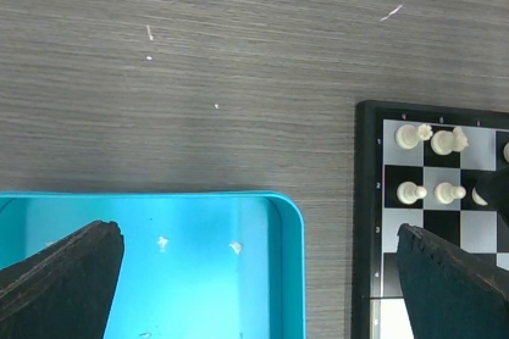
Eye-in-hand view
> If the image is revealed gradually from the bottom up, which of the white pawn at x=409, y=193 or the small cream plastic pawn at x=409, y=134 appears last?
the small cream plastic pawn
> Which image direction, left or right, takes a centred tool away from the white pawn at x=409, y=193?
left
